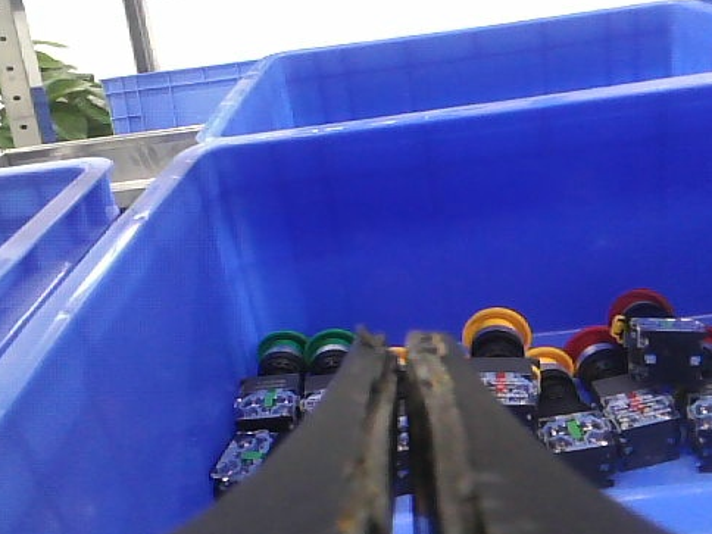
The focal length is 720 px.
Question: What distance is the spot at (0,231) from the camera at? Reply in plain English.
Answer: Somewhere near 0.465 m.

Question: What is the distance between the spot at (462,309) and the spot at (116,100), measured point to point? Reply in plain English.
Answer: Just about 1.234 m.

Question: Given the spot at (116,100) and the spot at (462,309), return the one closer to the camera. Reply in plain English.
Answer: The spot at (462,309) is closer.

